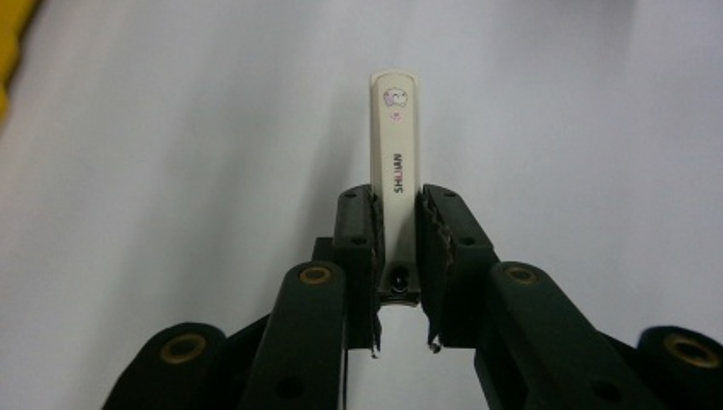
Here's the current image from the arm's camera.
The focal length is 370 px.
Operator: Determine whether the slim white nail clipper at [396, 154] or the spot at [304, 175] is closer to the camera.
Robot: slim white nail clipper at [396, 154]
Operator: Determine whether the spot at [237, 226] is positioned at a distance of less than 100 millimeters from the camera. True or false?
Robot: false
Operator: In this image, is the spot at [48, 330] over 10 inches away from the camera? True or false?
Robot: false
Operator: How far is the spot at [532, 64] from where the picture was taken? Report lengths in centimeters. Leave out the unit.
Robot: 18.9
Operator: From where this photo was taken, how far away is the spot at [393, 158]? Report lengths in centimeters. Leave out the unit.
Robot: 9.5
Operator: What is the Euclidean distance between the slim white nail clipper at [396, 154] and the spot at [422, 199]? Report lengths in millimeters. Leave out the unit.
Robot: 13
